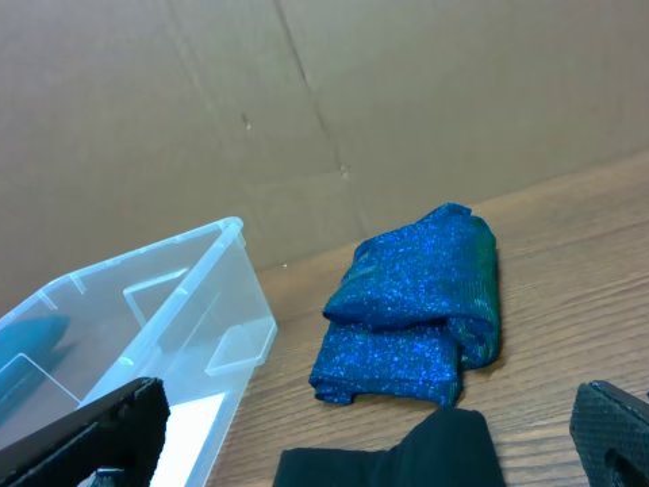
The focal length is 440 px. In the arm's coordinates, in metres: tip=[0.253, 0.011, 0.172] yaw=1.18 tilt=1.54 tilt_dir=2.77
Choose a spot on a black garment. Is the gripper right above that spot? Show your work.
Black garment: at (444, 455)
Where the gripper would land: below the image
Gap right in the image ≈ -0.017 m
Gap up in the image ≈ 0.116 m
Image right, in the arm's axes = (cos(yaw), sin(yaw)) = (cos(1.18), sin(1.18)) = (0.381, 0.925)
Image up, in the arm's axes = (-sin(yaw), cos(yaw)) = (-0.925, 0.381)
Move = gap right × image right + gap up × image up = -0.017 × (0.381, 0.925) + 0.116 × (-0.925, 0.381) = (-0.114, 0.028) m
Target = tip + move = (0.253, 0.011) + (-0.114, 0.028) = (0.139, 0.039) m
Length of the move = √((-0.114)² + 0.028²) = 0.117 m
Lined up (within 0.02 m)? 0.117 ≥ 0.02, so no
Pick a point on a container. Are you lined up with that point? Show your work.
Container: at (161, 336)
Where the gripper would land: below the image
Gap right in the image ≈ -0.186 m
Gap up in the image ≈ 0.179 m
Image right, in the arm's axes = (cos(yaw), sin(yaw)) = (cos(1.18), sin(1.18)) = (0.381, 0.925)
Image up, in the arm's axes = (-sin(yaw), cos(yaw)) = (-0.925, 0.381)
Move = gap right × image right + gap up × image up = -0.186 × (0.381, 0.925) + 0.179 × (-0.925, 0.381) = (-0.236, -0.104) m
Target = tip + move = (0.253, 0.011) + (-0.236, -0.104) = (0.017, -0.093) m
Length of the move = √((-0.236)² + (-0.104)²) = 0.258 m
Lined up (within 0.02 m)? 0.258 ≥ 0.02, so no
